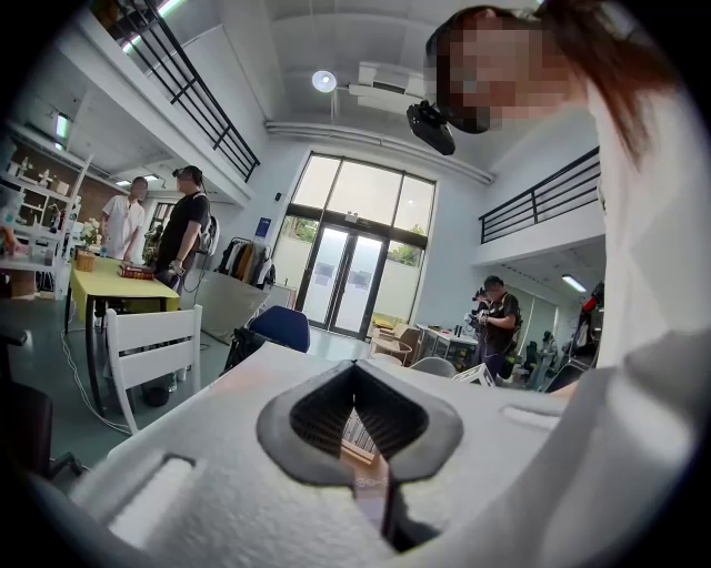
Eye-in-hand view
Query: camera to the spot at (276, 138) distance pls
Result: 144.2 inches
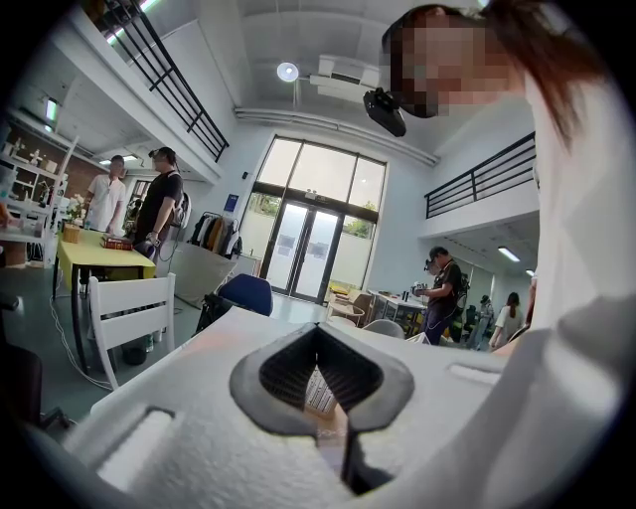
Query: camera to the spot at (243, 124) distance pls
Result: 141.6 inches
